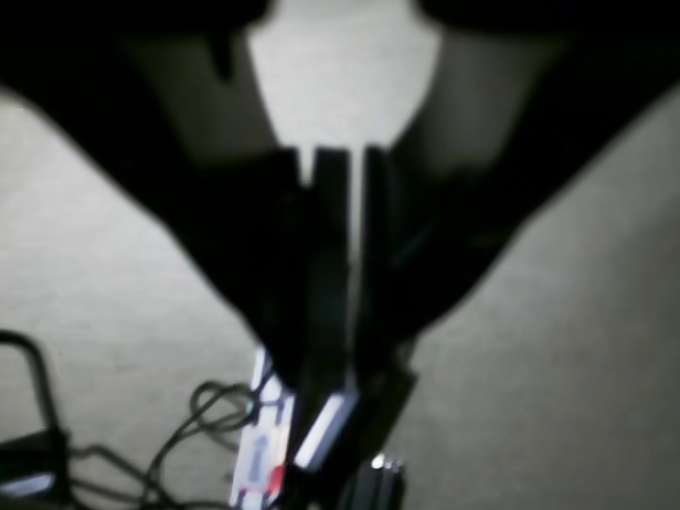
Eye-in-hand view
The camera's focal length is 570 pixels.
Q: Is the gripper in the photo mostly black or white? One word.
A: Black
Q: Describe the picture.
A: A blurry view past a dark gripper shows a pale grey surface with black cables, a white item with a red patch, and other dark objects near the bottom.
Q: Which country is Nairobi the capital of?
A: Kenya
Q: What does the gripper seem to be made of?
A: It looks like it's made of black plastic, though the blur makes it hard to be sure.
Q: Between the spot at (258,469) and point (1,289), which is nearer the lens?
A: the spot at (258,469)
